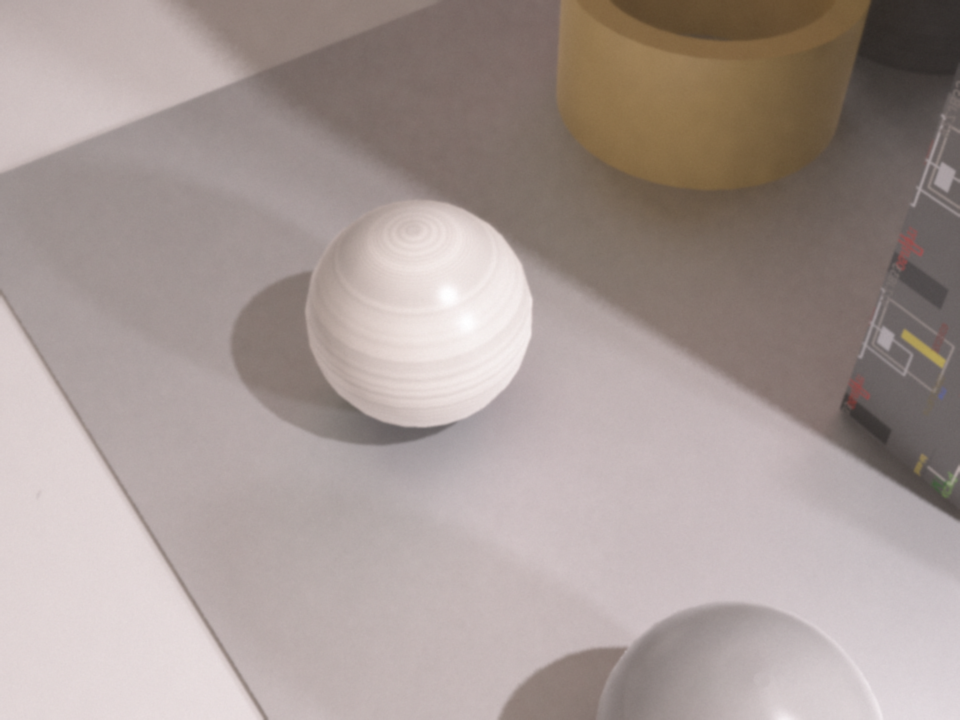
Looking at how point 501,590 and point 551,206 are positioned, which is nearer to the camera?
point 501,590

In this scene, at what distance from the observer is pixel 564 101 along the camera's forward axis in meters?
0.395

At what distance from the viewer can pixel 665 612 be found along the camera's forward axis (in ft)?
0.919

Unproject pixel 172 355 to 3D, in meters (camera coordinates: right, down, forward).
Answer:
(-0.085, -0.001, 0.334)

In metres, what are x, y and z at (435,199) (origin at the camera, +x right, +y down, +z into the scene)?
(-0.014, -0.050, 0.376)

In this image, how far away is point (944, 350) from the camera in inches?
10.90

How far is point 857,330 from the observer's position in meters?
0.338

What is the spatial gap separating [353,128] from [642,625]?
200mm

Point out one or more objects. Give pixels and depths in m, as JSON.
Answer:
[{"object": "ball", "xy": [419, 313], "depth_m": 0.276}]

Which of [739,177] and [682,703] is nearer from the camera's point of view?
[682,703]

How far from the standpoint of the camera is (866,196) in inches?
14.78

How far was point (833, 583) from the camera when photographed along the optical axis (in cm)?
28.5

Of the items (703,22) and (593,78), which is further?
(703,22)

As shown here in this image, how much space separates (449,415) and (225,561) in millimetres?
64

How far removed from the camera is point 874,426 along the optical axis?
0.310 meters

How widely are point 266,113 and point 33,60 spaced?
3.67 inches

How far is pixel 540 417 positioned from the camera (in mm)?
318

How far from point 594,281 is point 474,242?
0.246 ft
